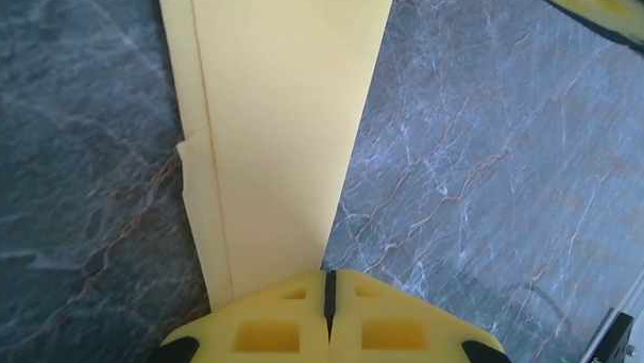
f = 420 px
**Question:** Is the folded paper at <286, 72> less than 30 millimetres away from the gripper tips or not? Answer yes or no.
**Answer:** No

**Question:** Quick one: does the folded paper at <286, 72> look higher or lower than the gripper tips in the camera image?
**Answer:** Higher

